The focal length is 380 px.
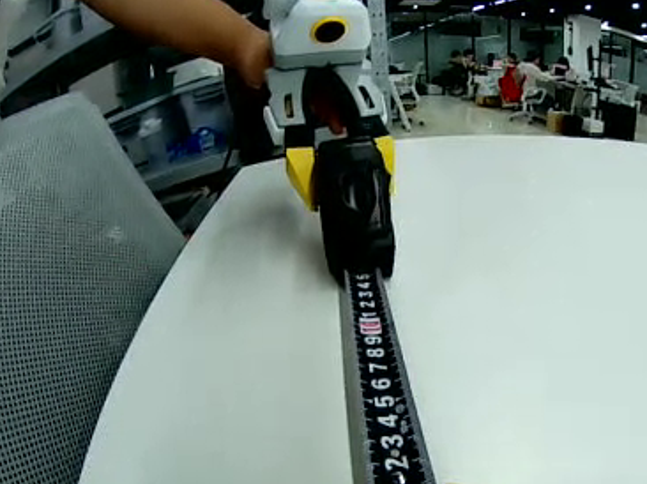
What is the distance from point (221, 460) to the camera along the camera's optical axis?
0.464ft

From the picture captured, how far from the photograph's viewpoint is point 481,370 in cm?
15.8

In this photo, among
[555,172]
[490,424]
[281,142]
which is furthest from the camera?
[555,172]

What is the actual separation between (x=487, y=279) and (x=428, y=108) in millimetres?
5382

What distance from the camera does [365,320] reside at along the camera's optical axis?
0.631ft

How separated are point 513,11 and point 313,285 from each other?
22.672 feet

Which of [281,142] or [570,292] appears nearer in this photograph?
[570,292]

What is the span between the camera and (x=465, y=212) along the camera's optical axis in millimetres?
319

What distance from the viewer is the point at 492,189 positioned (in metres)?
0.36

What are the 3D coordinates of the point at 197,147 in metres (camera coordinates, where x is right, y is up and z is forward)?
(-0.444, 0.335, 1.222)

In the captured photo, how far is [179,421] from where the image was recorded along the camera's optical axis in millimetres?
166

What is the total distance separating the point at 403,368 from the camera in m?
0.16

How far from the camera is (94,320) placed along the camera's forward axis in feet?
0.79

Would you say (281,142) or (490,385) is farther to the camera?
(281,142)

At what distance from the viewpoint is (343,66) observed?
30.3 cm

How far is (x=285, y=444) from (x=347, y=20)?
284mm

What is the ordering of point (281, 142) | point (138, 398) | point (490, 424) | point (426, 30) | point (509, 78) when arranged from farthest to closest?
point (426, 30) > point (509, 78) > point (281, 142) > point (138, 398) > point (490, 424)

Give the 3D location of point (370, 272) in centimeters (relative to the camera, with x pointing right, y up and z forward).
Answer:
(2.9, -1.9, 23.2)

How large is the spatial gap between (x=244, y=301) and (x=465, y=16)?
683.2cm

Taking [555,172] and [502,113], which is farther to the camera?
[502,113]

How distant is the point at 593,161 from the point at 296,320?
1.645 feet

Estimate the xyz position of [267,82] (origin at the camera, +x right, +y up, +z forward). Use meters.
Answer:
(-0.052, 0.135, 0.295)

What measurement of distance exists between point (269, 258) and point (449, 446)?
208mm
